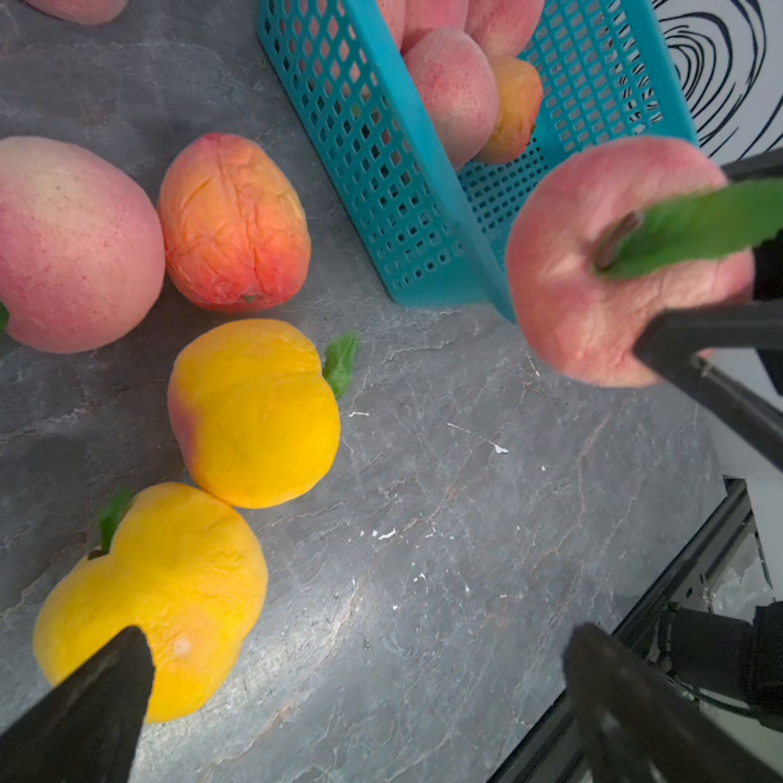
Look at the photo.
Question: Which way is the orange-red peach located at x=232, y=220 from the fingertips, left or right, and how far in centimetres? Format: JSON Positive means right.
Answer: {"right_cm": -5.2}

Question: In its own camera frame, must the tool tip rise or drop to point straight at the orange-red peach located at x=232, y=220? Format: JSON
Answer: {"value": "up"}

Question: How far should I advance the hand so its fingertips are level with the orange-red peach located at x=232, y=220 in centimetres? Format: JSON
Answer: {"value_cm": 13.3}

